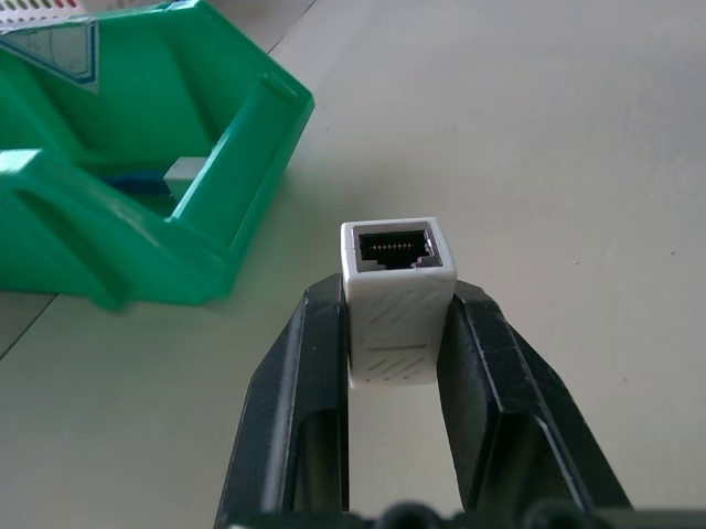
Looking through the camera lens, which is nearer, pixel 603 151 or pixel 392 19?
pixel 603 151

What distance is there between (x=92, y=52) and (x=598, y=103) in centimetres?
25.2

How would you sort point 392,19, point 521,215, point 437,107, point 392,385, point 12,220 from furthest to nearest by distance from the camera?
point 392,19
point 437,107
point 521,215
point 12,220
point 392,385

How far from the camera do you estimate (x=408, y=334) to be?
85 mm

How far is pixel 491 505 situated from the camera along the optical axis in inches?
2.64

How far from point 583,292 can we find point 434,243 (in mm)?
100

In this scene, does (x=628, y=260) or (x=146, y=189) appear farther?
(x=146, y=189)

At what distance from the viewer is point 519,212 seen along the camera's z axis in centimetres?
18.5

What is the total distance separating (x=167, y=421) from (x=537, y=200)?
0.559ft

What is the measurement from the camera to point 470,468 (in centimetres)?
6.8

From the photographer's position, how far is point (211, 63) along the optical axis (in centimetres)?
19.6

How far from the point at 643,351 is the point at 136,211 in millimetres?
165

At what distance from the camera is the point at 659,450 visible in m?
0.117

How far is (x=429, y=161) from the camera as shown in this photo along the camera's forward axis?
0.713 ft

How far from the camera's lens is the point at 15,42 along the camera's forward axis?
20.4cm

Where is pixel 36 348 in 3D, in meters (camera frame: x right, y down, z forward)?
(-0.130, 0.034, 0.176)

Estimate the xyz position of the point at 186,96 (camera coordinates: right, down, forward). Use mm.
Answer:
(-80, -82, 208)

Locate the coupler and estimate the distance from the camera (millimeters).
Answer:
[398, 298], 80 millimeters
